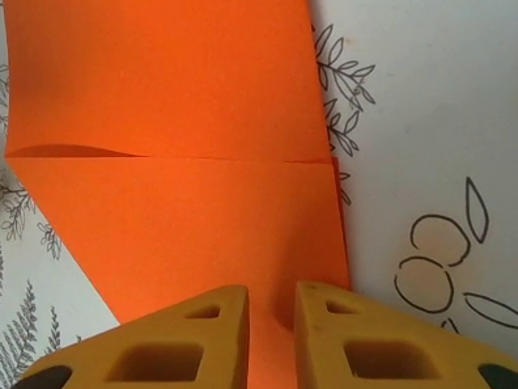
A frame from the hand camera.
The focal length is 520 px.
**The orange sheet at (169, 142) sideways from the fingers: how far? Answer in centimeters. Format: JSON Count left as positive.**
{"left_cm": 2.2}

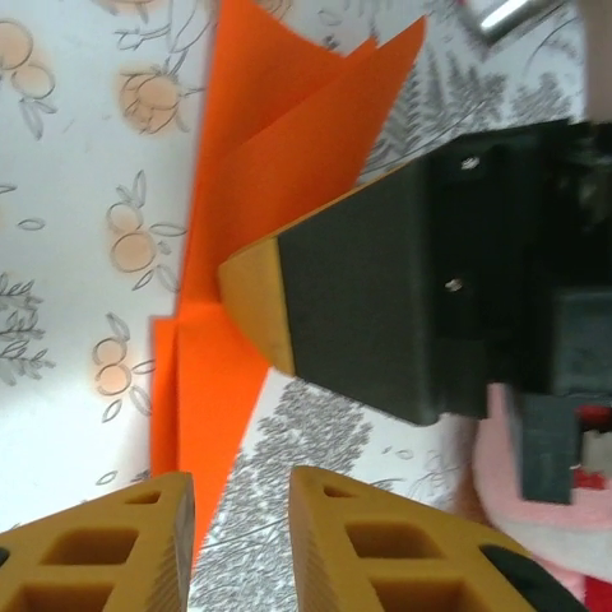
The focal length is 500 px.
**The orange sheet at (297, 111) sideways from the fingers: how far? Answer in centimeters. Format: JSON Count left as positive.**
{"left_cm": -1.8}

